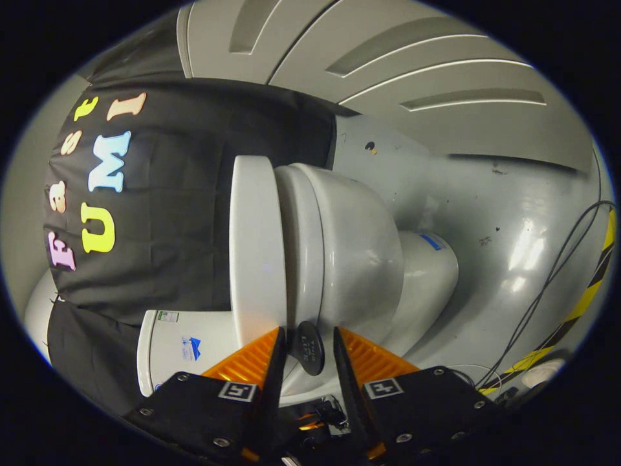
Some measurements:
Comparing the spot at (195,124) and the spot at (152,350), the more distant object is the spot at (195,124).
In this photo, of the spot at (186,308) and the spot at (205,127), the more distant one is the spot at (186,308).
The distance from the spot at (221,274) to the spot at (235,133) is 0.804 m.
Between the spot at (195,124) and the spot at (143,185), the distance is 0.419 m.
